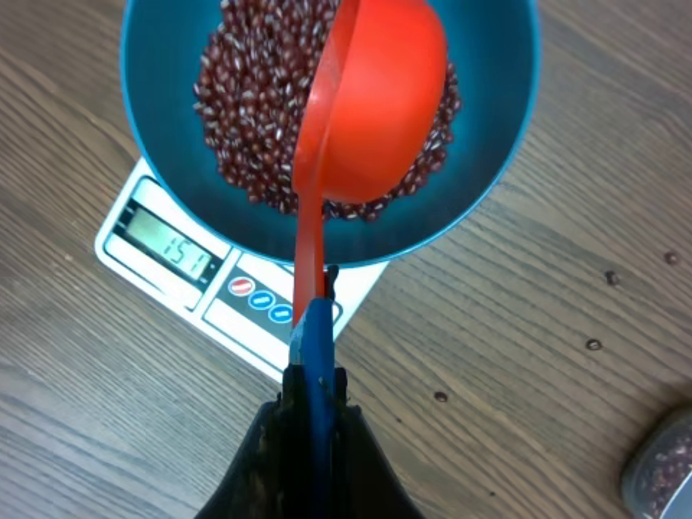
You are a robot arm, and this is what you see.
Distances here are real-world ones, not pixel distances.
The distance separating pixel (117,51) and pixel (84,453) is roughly 26 cm.
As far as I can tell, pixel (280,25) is 23 cm from the camera.
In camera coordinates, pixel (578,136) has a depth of 29 cm.
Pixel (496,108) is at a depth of 21 cm.
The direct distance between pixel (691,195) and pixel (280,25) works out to 26 cm.
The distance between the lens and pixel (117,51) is 28 cm.
